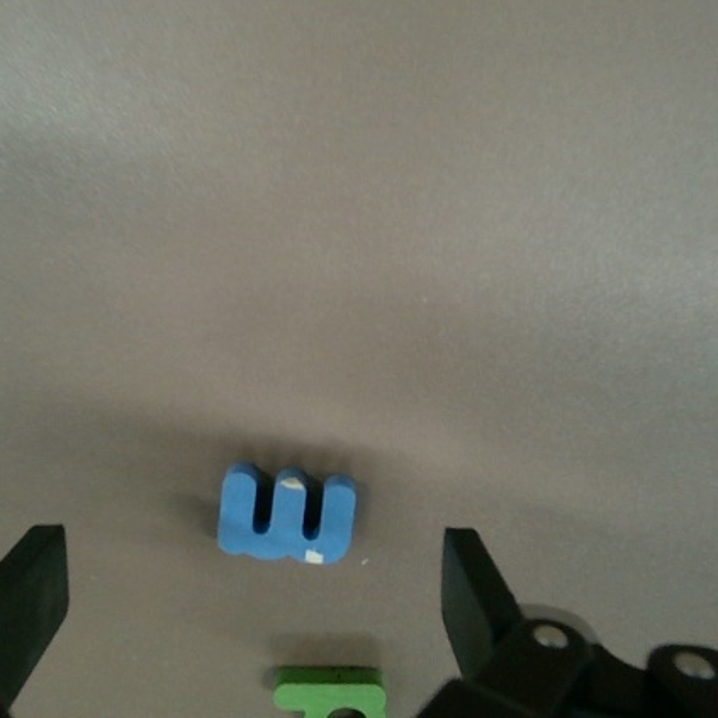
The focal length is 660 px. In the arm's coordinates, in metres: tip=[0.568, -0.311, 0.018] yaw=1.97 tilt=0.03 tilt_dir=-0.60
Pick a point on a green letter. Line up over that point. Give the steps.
Green letter: pixel (328, 691)
Going straight down, the gripper lands at: (259, 540)
Error right in the picture ~ 0.018 m
Error up in the picture ~ -0.047 m
Picture right, in the arm's axes = (cos(yaw), sin(yaw)) = (cos(1.97), sin(1.97)) = (-0.389, 0.921)
Picture up, in the arm's axes = (-sin(yaw), cos(yaw)) = (-0.921, -0.389)
Move = error right * picture right + error up * picture up = 0.018 * (-0.389, 0.921) + (-0.047) * (-0.921, -0.389) = (0.036, 0.035) m
Target = tip + move = (0.568, -0.311) + (0.036, 0.035) = (0.604, -0.276) m
Distance to move = sqrt(0.036**2 + 0.035**2) = 0.050 m
Lined up before the move (within 0.02 m)? 0.050 >= 0.02, so no
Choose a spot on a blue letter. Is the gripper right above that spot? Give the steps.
Blue letter: pixel (286, 515)
Going straight down, the gripper lands at: (259, 540)
Error right in the picture ~ 0.007 m
Error up in the picture ~ 0.007 m
Picture right, in the arm's axes = (cos(yaw), sin(yaw)) = (cos(1.97), sin(1.97)) = (-0.389, 0.921)
Picture up, in the arm's axes = (-sin(yaw), cos(yaw)) = (-0.921, -0.389)
Move = error right * picture right + error up * picture up = 0.007 * (-0.389, 0.921) + 0.007 * (-0.921, -0.389) = (-0.009, 0.004) m
Target = tip + move = (0.568, -0.311) + (-0.009, 0.004) = (0.559, -0.307) m
Distance to move = sqrt((-0.009)**2 + 0.004**2) = 0.010 m
Lined up (within 0.02 m)? 0.010 < 0.02, so yes
